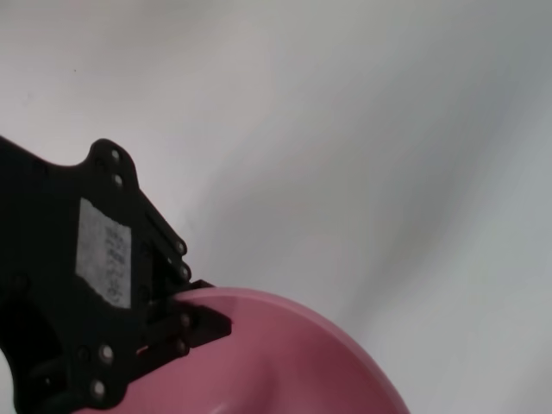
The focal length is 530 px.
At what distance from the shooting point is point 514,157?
1.038 ft

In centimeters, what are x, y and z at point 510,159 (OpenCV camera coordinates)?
(14.5, -2.5, 31.7)

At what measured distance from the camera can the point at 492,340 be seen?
0.32m

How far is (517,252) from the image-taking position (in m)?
0.32

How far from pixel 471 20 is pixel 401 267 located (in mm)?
154

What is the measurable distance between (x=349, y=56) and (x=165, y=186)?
144mm

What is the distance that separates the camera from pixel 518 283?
0.32m

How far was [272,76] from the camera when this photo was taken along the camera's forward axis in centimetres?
34.1

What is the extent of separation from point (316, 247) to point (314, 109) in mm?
87

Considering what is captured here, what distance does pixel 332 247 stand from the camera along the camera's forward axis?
0.33m

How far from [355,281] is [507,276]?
3.44 inches

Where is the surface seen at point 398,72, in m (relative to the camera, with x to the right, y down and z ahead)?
(0.083, -0.079, 0.328)

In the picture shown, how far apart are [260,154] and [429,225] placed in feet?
0.37

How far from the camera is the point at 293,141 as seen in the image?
33.8cm

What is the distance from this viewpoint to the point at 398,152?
1.074 ft

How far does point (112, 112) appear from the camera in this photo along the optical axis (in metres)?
0.36

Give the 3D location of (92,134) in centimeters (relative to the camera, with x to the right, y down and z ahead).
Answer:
(-11.3, -4.5, 36.1)

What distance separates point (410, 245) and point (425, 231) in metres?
0.01
